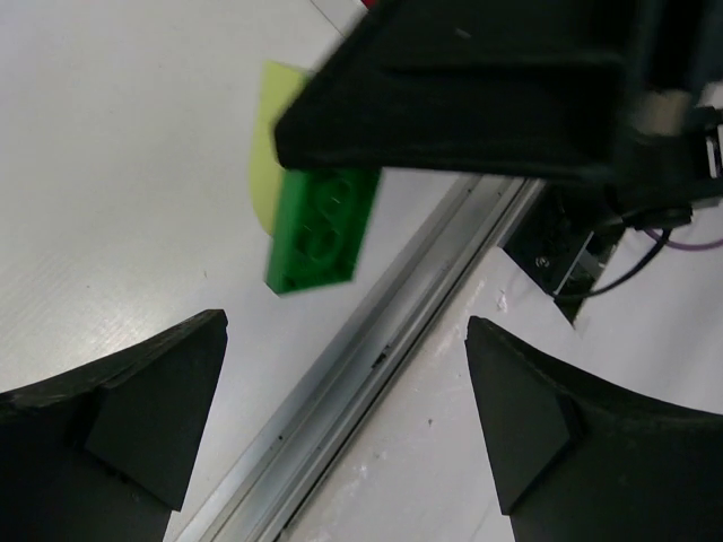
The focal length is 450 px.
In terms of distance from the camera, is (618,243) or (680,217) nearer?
(680,217)

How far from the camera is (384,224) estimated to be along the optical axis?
0.388 metres

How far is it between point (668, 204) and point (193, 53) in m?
0.383

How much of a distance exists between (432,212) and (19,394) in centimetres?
36.0

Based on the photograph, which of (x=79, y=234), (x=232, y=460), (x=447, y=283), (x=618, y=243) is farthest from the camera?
(x=618, y=243)

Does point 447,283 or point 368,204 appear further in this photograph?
point 447,283

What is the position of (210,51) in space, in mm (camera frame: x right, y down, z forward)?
(-120, -177, 349)

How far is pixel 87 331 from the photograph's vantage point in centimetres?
30.2

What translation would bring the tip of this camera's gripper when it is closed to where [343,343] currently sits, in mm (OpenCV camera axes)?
(-9, 41, 220)

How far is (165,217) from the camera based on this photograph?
0.326m

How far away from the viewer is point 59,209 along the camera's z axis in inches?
11.92

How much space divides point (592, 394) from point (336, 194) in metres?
0.081

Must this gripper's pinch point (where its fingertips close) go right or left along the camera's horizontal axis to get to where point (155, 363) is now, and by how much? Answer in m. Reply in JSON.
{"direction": "left", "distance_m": 0.041}

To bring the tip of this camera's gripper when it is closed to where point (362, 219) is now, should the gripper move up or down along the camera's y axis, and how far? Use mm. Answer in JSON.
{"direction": "up", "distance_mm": 34}

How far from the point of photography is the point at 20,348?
0.288 metres

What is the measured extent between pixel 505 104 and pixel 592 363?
0.436 metres

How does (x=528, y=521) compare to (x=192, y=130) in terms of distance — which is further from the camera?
(x=192, y=130)

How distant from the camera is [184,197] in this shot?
0.332 metres

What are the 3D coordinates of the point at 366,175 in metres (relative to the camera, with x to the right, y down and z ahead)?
(0.001, -0.029, 0.130)

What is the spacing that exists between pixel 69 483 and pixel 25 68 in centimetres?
34.5

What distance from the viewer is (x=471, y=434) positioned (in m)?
0.395

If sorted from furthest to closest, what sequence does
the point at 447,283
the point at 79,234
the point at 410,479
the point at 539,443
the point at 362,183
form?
the point at 447,283
the point at 410,479
the point at 79,234
the point at 362,183
the point at 539,443

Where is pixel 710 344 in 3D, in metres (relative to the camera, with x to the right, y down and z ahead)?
(0.414, 0.083, 0.522)

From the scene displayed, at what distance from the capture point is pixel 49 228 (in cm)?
30.0

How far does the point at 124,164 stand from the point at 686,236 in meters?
0.593

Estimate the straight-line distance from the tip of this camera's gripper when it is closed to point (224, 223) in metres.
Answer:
0.223

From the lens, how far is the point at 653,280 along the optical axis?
0.499 metres
